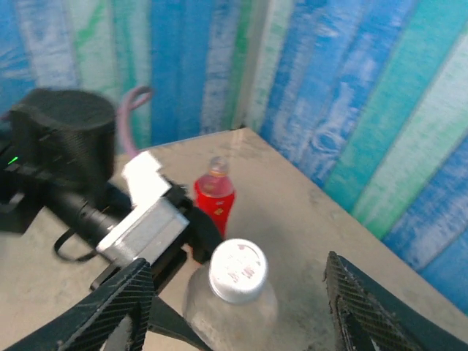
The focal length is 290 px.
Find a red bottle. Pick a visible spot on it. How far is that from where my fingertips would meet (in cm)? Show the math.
Where the fingertips would meet: pixel (238, 271), depth ≈ 9.6 cm
Red bottle: pixel (215, 199), depth ≈ 42.4 cm
Forward = object depth − fingertip depth = 42.4 − 9.6 = 32.8 cm
Right of the fingertips ≈ -2.9 cm
Down from the fingertips ≈ 0.5 cm
Distance = √(forward² + right² + down²) = √(32.8² + (-2.9)² + 0.5²) = 32.9 cm
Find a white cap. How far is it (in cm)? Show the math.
Location: (237, 269)
Opposite edges: (232, 303), (244, 239)
Apparent span = √((244 − 232)² + (303 − 239)²) = 65 px
Physical span ≈ 3.3 cm
Depth = focal length × physical span ÷ apparent span = 290 × 3.3 ÷ 65 = 14.7 cm
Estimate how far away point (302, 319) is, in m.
0.478
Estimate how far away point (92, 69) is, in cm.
62.7
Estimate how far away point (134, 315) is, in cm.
8.3
